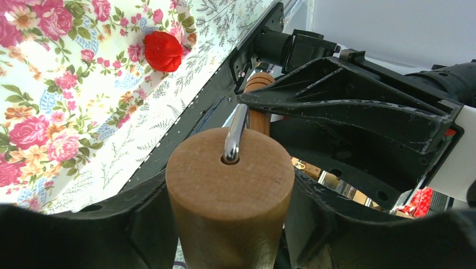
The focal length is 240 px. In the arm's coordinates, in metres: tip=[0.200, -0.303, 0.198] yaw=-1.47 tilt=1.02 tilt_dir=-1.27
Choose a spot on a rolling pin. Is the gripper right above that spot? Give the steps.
Rolling pin: pixel (230, 185)
Spot straight below the gripper: (70, 89)
Gap right in the image ≈ -0.044 m (measured in the arm's xy plane; from this camera angle, the point appears right of the landing spot)
Gap up in the image ≈ 0.048 m (measured in the arm's xy plane; from this camera angle, the point appears below the landing spot)
Image right, in the arm's axes = (cos(yaw), sin(yaw)) = (cos(-1.47), sin(-1.47)) = (0.101, -0.995)
Image up, in the arm's axes = (-sin(yaw), cos(yaw)) = (0.995, 0.101)
Move = gap right * image right + gap up * image up = -0.044 * (0.101, -0.995) + 0.048 * (0.995, 0.101) = (0.043, 0.049) m
Target = tip + move = (0.200, -0.303) + (0.043, 0.049) = (0.243, -0.254) m
Length of the move = sqrt(0.043^2 + 0.049^2) = 0.065 m
Lined up (within 0.02 m)? 0.065 >= 0.02, so no
